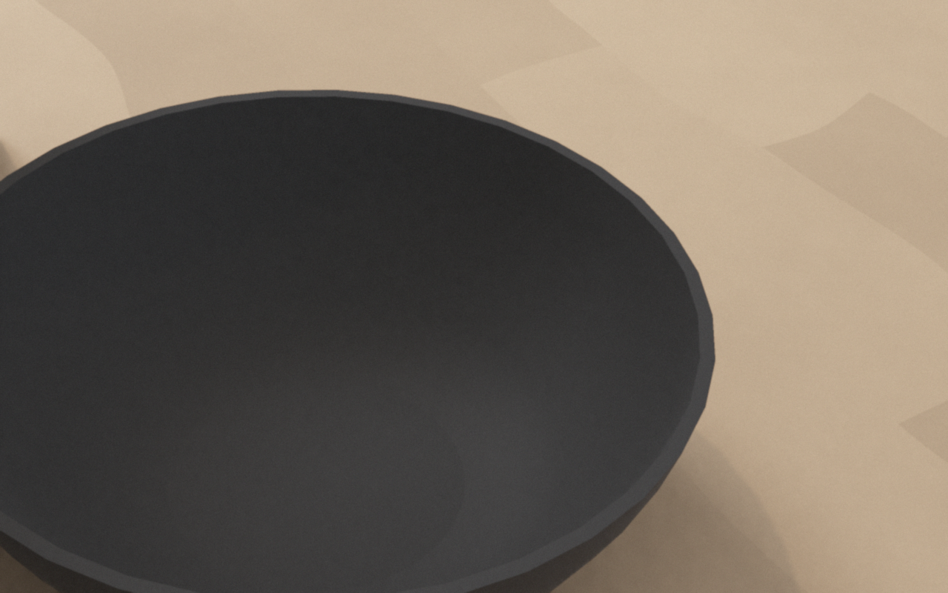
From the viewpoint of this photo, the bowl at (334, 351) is 38.6 cm away.
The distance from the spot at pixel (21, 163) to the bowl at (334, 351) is 12.1 cm.
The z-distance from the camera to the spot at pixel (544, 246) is 37.6 cm.
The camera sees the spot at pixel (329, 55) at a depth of 50.0 cm.
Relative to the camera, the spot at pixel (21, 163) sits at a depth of 44.8 cm.
